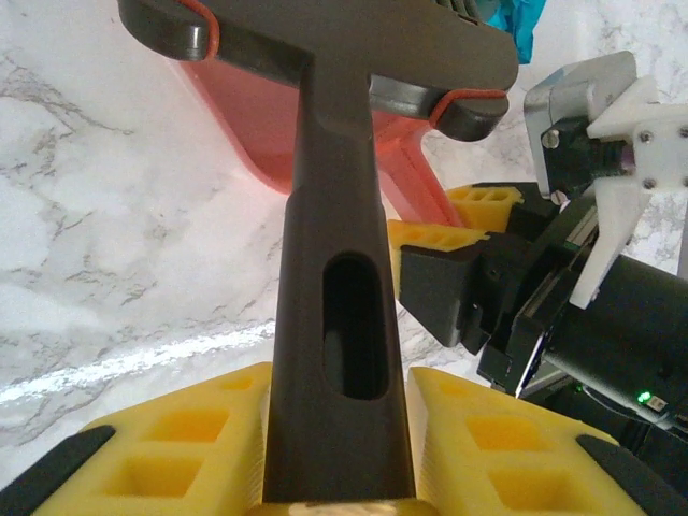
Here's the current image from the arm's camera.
- How far away does the dustpan @ x=247, y=119 sit from the point where this was shot? Use a full sentence.
- The z-distance from the camera to the dustpan @ x=247, y=119 is 20.0 cm.
- How much distance separates the camera from point x=28, y=45? Use a full sentence.
- Point x=28, y=45 sits 15.4 cm from the camera.
- Please tell me the depth of point x=71, y=266 as seen from the camera. Use a full sentence.
- The distance between the lens and point x=71, y=266 is 17.3 cm.
- Tell me how far into the scene point x=47, y=320 sits, measured from the camera. Use a full sentence.
- Point x=47, y=320 has a depth from the camera of 17.2 cm.
- Distance between point x=28, y=45 and the dustpan @ x=247, y=119 please
Use a full sentence.
- Point x=28, y=45 and the dustpan @ x=247, y=119 sit about 8.5 cm from each other.
- Estimate, in the real 3D scene, the distance from point x=427, y=111 to point x=553, y=90. Use a full sentence.
- The estimated distance from point x=553, y=90 to point x=427, y=111 is 4.3 cm.
- What distance is point x=318, y=56 from the camera at? Use a full sentence.
- The distance from the camera to point x=318, y=56 comes out to 11.3 cm.
